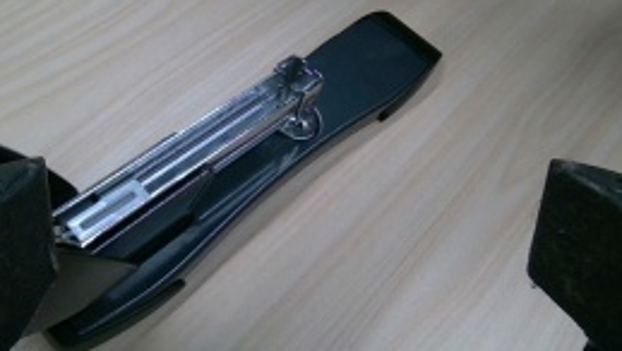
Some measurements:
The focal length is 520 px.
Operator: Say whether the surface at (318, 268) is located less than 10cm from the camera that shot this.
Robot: No
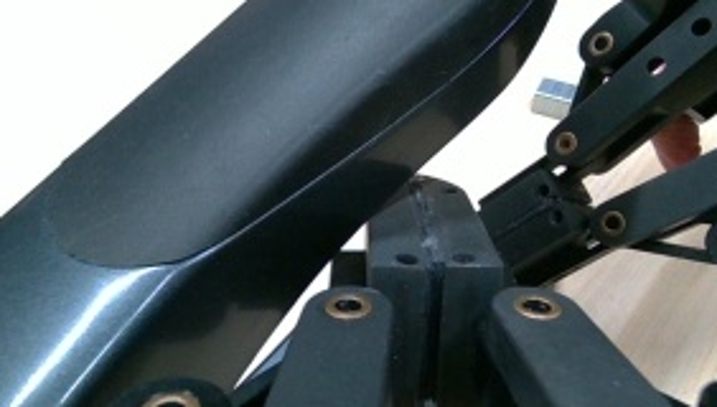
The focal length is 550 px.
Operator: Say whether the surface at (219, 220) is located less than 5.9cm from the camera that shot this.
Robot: No
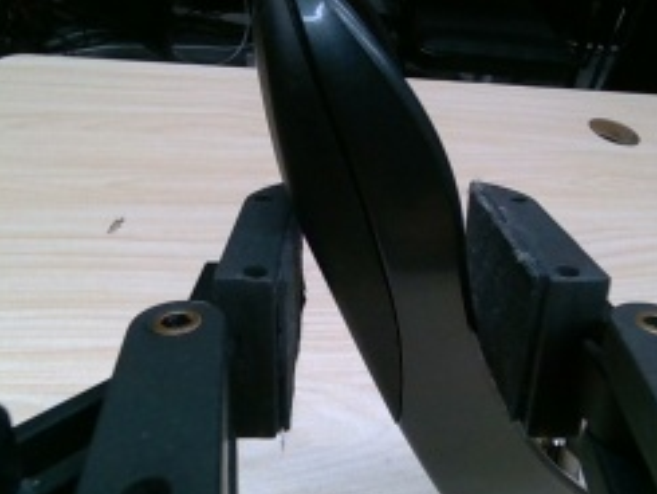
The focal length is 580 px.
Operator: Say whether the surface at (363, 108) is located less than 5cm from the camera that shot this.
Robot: No
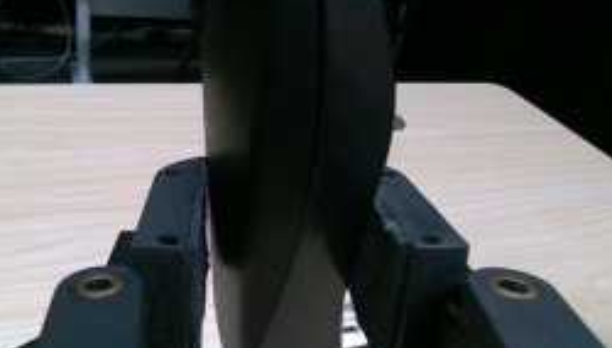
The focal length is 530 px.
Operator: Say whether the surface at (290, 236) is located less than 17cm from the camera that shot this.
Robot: Yes
